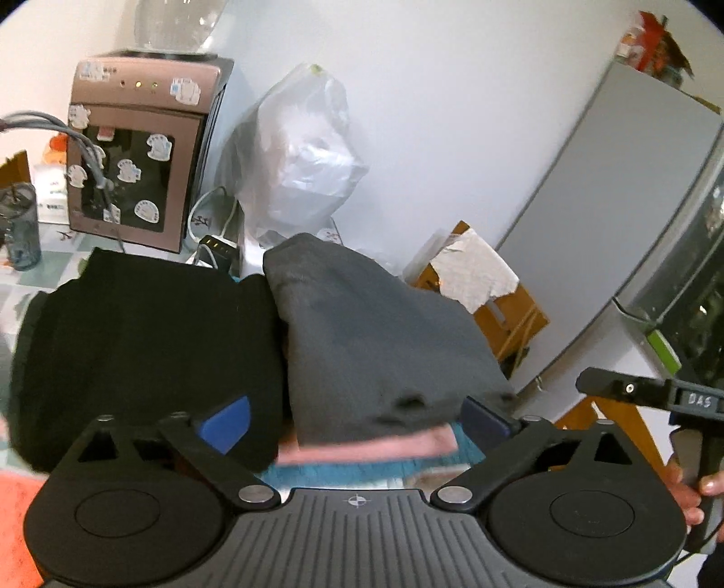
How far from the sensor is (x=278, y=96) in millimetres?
551

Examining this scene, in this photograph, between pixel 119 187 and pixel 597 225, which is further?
pixel 597 225

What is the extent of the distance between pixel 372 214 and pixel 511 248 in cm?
57.3

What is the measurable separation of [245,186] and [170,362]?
0.455m

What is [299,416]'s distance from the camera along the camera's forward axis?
0.809 ft

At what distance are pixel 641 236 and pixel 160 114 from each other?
1.204 m

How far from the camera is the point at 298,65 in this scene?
0.608 m

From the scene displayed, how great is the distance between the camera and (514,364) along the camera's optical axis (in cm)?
82.8

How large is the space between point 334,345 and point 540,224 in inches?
43.29

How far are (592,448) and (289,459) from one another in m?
0.262

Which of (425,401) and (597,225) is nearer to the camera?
(425,401)

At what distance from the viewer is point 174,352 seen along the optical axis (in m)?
0.231

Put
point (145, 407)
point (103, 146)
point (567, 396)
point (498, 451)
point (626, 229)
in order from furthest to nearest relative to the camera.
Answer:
1. point (567, 396)
2. point (626, 229)
3. point (103, 146)
4. point (145, 407)
5. point (498, 451)

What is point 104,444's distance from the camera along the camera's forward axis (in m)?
0.067

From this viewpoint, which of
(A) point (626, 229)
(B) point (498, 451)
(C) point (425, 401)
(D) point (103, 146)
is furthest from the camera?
(A) point (626, 229)

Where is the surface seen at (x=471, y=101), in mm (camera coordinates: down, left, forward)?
(-599, -327, 821)

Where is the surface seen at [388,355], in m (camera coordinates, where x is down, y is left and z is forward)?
(0.043, -0.024, 0.285)

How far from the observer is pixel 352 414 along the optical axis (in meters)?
0.237

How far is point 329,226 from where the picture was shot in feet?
3.041

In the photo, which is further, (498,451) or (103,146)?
(103,146)

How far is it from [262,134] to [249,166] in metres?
0.101

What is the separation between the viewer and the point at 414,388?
27.3 cm

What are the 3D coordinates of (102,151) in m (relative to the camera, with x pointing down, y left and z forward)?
(-0.278, 0.468, 0.427)
